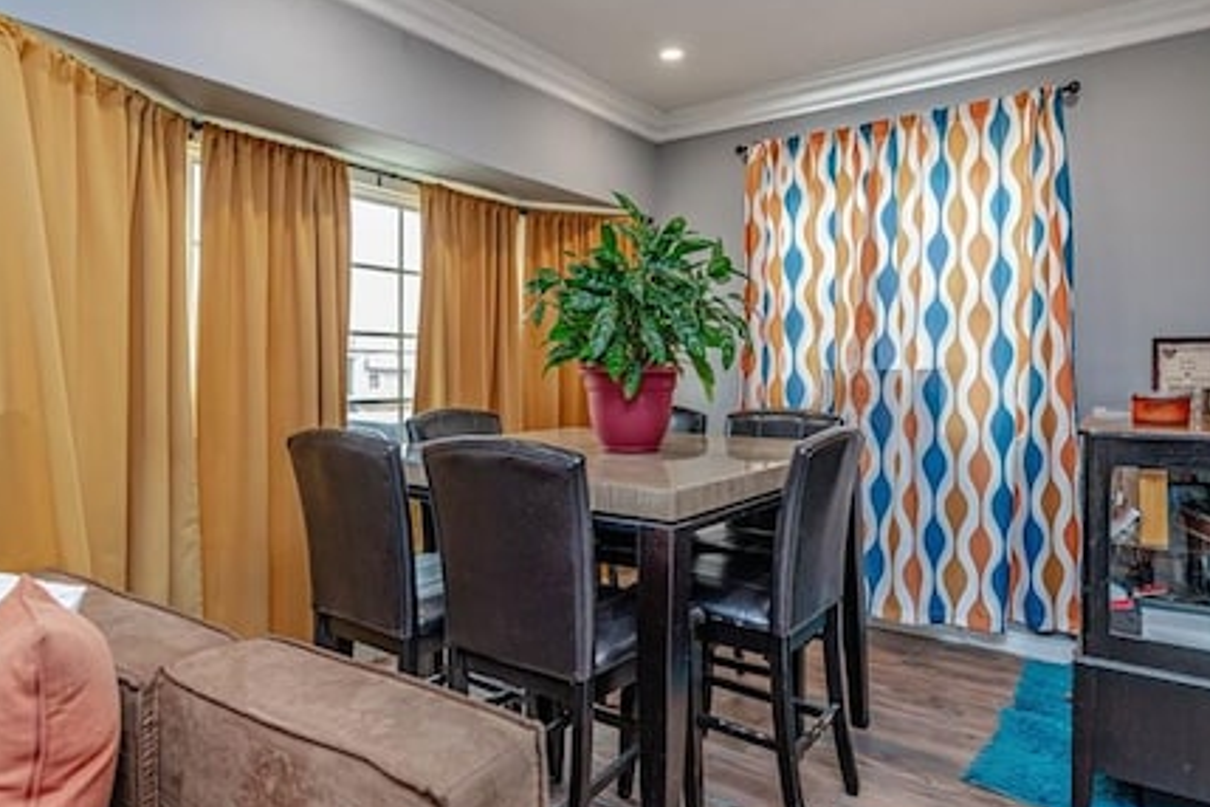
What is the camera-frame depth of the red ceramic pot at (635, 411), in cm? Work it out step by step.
Opposite edges: (583, 379), (678, 379)
Physical size parallel to the image plane ≈ 29.2 cm
Size in pixels = 678 - 583 = 95 px
Focal length ≈ 770 px
Depth = focal length × physical size / size in pixels = 770 × 29.2 / 95 = 236.7 cm
